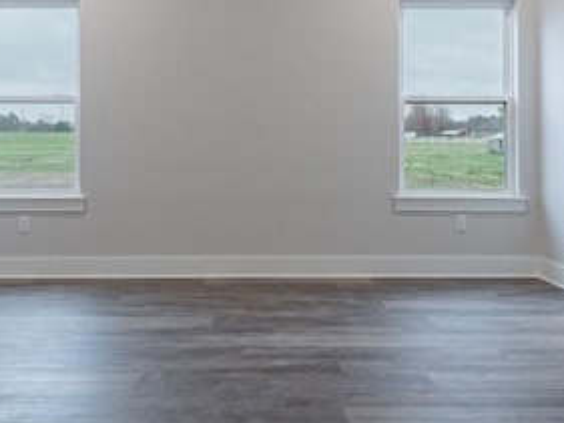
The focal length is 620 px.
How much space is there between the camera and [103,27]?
14.1 feet

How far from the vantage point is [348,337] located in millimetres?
3158

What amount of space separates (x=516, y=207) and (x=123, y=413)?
3.37m

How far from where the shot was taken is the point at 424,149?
4.64 meters

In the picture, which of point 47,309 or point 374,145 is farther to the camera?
point 374,145

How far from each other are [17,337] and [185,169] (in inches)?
69.8

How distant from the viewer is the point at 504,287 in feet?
14.1

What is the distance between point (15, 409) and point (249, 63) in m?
2.87

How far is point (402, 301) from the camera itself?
3.88 metres

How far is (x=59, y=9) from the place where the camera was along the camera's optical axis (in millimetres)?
4372

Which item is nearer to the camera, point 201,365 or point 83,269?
point 201,365

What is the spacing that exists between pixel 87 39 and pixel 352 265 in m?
2.53

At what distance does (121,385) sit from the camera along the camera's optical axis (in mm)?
2487

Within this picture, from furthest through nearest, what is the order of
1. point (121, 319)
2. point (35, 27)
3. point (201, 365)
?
point (35, 27) → point (121, 319) → point (201, 365)

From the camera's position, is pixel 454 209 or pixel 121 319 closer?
pixel 121 319

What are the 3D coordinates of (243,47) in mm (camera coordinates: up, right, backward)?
(1206, -281, -4382)

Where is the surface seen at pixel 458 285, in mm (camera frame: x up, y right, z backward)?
(-480, 1189, -4349)

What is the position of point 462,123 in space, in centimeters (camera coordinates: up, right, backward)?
(68, 135, -466)

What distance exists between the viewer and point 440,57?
459 cm

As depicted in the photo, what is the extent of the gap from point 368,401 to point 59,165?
10.1 feet

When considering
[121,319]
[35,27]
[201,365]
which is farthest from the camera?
[35,27]

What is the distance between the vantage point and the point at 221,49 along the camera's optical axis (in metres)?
4.38

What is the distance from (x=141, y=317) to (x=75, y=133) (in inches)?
66.3
